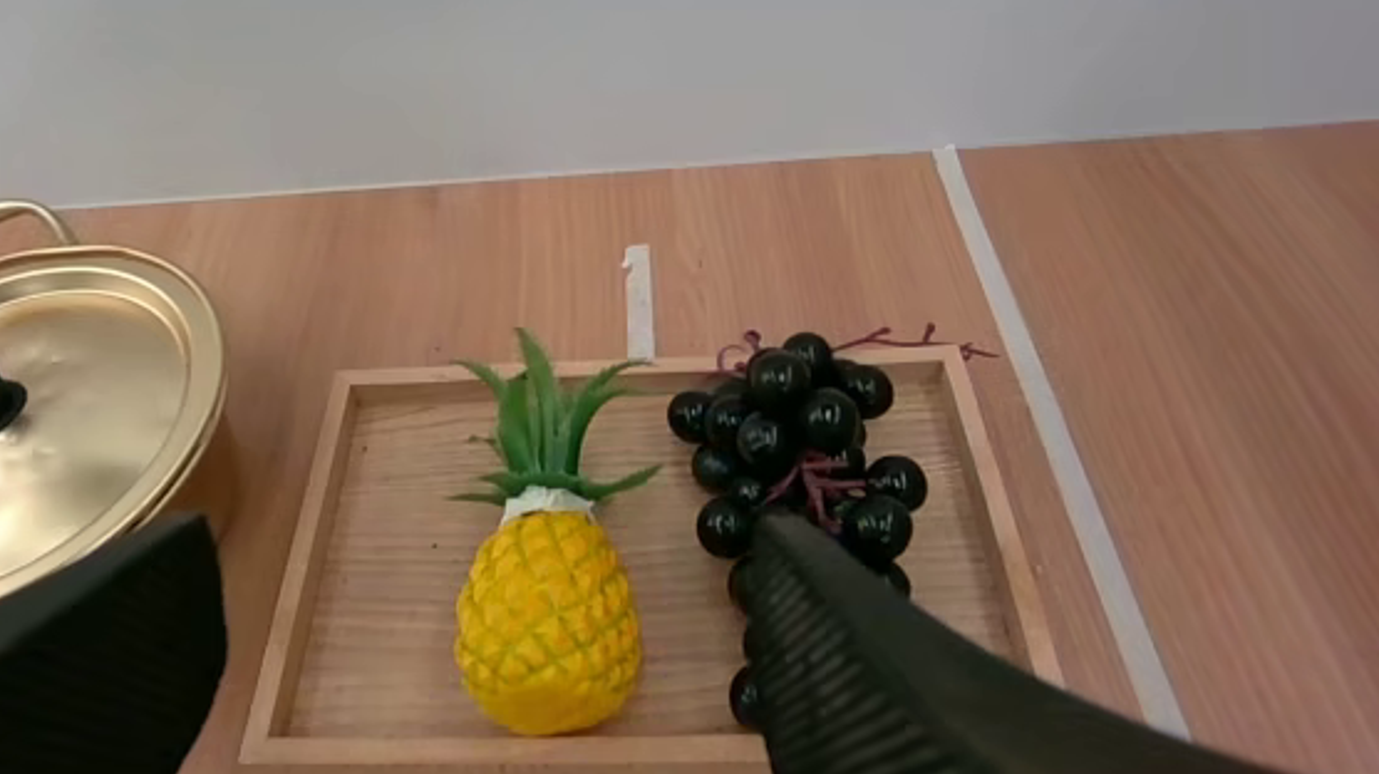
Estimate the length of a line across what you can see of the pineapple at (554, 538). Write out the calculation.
Real span: about 11.2 cm
Endpoints: (547, 733), (560, 389)
Apparent span = sqrt((560 - 547)^2 + (733 - 389)^2) = 344 px
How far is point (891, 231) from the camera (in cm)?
46.7
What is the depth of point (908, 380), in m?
0.392
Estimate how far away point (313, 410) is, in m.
0.426
